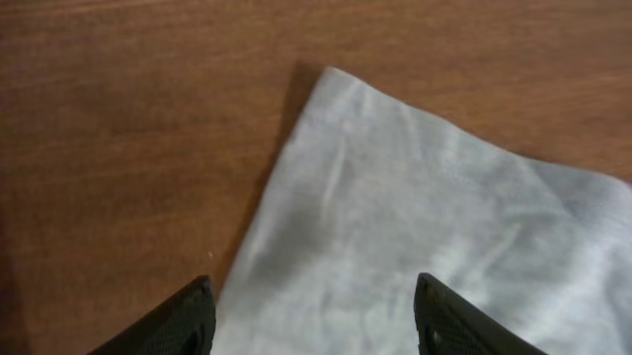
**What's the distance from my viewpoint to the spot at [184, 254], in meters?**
0.121 meters.

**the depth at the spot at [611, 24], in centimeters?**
15.9 centimeters.

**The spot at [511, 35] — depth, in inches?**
6.0 inches.

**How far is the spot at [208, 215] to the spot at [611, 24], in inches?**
8.4 inches.

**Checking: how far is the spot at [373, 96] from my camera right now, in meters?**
0.139 meters.

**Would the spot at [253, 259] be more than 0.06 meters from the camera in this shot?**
Yes.

